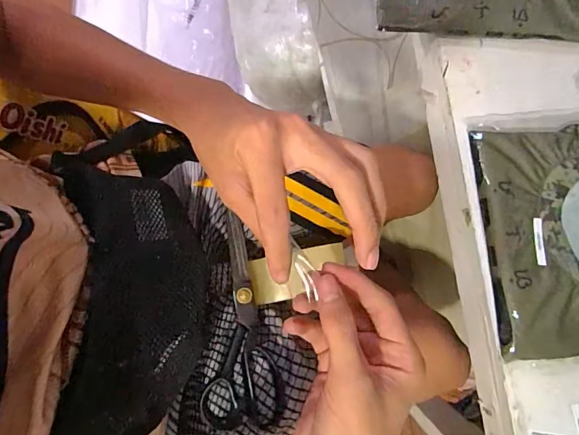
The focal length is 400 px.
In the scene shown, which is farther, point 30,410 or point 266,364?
point 266,364

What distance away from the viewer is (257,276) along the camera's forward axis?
1.486 feet

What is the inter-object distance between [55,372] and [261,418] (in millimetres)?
209

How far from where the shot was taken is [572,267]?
1.247ft

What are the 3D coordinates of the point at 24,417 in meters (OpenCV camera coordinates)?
(-0.188, 0.140, 0.304)

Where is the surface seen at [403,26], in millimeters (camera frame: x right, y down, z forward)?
(123, -207, 416)

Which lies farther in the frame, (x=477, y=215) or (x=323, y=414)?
(x=477, y=215)

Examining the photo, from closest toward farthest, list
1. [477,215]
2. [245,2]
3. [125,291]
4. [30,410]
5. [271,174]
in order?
[271,174] → [30,410] → [125,291] → [477,215] → [245,2]

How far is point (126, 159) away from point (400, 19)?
1.114 ft

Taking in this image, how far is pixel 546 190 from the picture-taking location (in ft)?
1.269

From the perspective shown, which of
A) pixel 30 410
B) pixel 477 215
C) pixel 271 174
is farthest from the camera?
pixel 477 215

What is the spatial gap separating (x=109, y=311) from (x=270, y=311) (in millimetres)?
169

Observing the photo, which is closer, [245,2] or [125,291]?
[125,291]

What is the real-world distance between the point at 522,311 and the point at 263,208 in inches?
11.53

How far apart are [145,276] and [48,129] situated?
0.648ft

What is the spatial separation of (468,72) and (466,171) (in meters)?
0.111

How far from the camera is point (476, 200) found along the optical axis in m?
0.403

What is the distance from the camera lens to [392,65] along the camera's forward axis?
718 millimetres

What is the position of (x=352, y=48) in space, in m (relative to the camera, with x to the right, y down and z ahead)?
(0.121, -0.326, 0.742)

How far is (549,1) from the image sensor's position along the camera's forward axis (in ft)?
1.368

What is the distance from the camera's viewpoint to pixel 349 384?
0.745 feet

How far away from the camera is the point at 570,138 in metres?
0.398

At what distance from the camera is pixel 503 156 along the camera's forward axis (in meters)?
0.391
